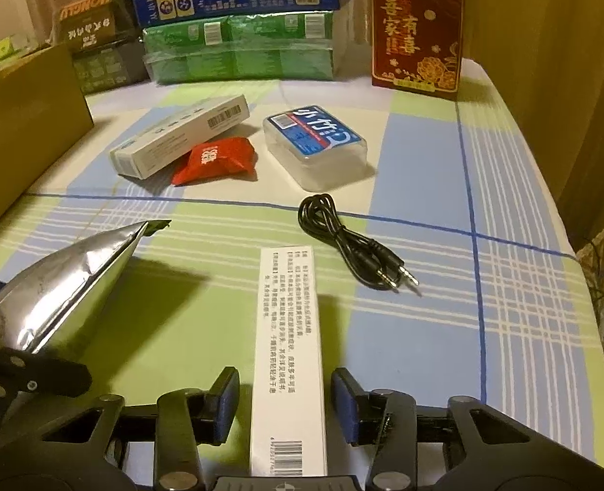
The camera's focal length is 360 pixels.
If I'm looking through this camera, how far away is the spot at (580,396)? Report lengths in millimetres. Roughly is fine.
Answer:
146 millimetres
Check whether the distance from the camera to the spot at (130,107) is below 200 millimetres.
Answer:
No
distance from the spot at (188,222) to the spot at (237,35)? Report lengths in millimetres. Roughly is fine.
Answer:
291 millimetres
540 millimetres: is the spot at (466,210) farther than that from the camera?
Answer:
No
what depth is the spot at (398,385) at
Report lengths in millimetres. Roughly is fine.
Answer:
164 millimetres
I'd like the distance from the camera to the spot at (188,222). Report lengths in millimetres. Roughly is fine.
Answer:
257 millimetres
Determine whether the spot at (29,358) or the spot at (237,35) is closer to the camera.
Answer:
The spot at (29,358)
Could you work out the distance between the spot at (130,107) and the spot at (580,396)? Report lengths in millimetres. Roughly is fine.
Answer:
557 millimetres
